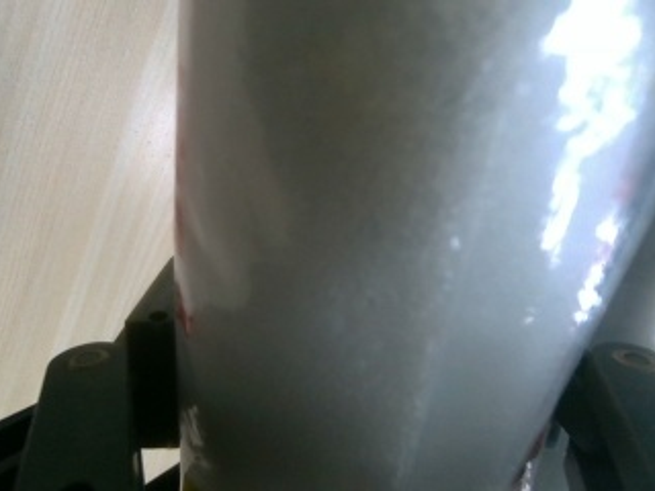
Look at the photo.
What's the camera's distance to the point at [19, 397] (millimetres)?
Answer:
That's 210 millimetres.
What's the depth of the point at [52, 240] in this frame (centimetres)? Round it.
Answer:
The point at [52, 240] sits about 19 centimetres away.
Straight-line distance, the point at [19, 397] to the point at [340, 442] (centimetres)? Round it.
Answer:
About 22 centimetres apart.
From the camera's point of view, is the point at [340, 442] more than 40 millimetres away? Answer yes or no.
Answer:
yes
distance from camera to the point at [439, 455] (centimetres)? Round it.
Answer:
Roughly 6 centimetres.
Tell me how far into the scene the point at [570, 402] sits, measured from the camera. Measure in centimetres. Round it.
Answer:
Approximately 7 centimetres.
